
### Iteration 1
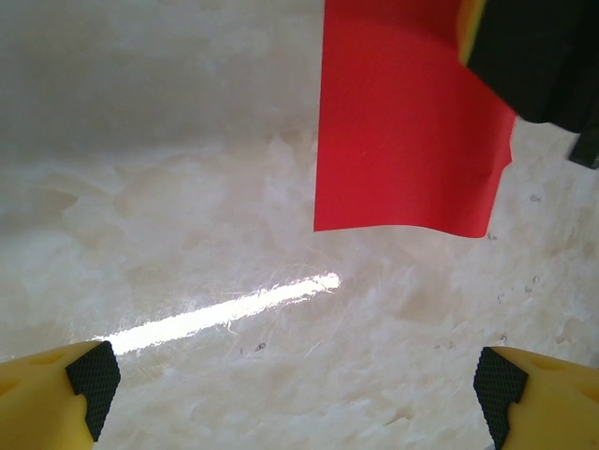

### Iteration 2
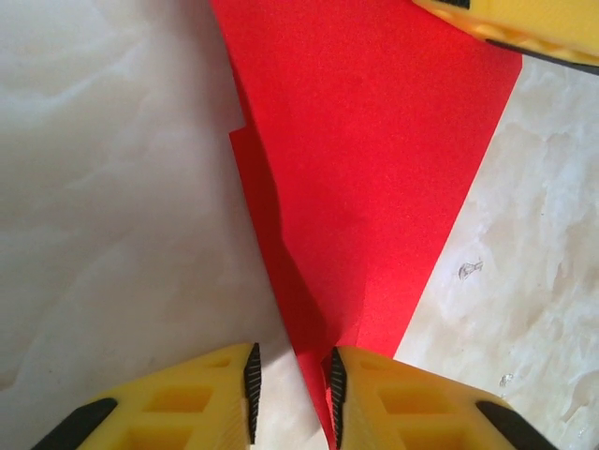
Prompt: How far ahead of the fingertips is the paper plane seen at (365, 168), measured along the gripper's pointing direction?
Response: Around 31 millimetres.

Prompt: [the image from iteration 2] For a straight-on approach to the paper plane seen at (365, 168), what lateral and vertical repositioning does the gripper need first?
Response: Right 19 millimetres / up 42 millimetres.

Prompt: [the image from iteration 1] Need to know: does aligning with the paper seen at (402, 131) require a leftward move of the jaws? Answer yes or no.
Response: No.

